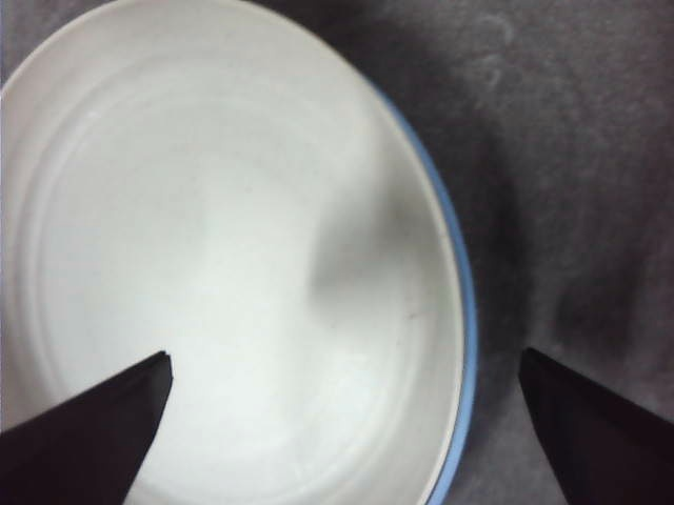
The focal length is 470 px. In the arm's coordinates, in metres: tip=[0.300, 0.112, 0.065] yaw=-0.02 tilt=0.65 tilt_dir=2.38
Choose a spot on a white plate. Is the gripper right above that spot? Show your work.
White plate: pixel (221, 204)
Going straight down, the gripper lands at: (396, 348)
Error right in the picture ≈ -0.069 m
Error up in the picture ≈ 0.050 m
Picture right, in the arm's axes = (cos(yaw), sin(yaw)) = (cos(-0.02), sin(-0.02)) = (1.000, -0.020)
Picture up, in the arm's axes = (-sin(yaw), cos(yaw)) = (0.020, 1.000)
Move = error right × picture right + error up × picture up = -0.069 × (1.000, -0.020) + 0.050 × (0.020, 1.000) = (-0.068, 0.051) m
Goal = tip + move = (0.300, 0.112) + (-0.068, 0.051) = (0.232, 0.163) m
Length of the move = √((-0.068)² + 0.051²) = 0.085 m
Lined up (within 0.02 m)? 0.085 ≥ 0.02, so no
